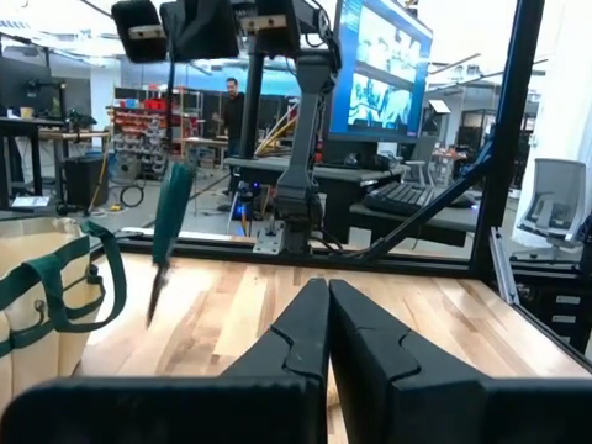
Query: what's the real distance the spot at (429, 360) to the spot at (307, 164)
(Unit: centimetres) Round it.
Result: Approx. 67 centimetres.
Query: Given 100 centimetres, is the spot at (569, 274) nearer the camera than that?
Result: Yes.
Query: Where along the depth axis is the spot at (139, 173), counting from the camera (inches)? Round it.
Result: Approx. 176 inches.
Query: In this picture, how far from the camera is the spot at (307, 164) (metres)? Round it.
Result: Approx. 0.72 metres.
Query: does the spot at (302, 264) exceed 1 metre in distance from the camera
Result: No.
